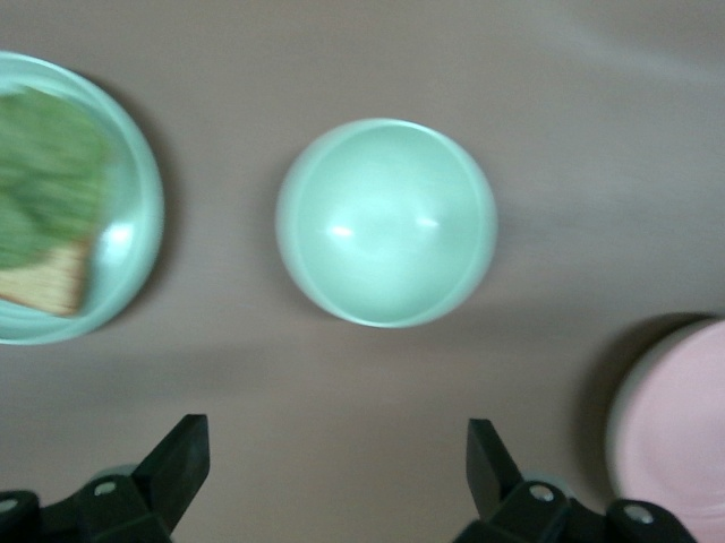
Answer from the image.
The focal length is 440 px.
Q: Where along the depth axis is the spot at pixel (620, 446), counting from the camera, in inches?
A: about 13.1 inches
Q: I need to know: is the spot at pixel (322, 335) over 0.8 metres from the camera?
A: no
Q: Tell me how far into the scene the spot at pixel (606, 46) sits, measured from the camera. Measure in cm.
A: about 33.4 centimetres
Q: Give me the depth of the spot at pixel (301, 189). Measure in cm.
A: about 29.0 centimetres
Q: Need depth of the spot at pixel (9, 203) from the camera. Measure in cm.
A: about 28.9 centimetres
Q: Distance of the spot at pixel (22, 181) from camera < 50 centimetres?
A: yes
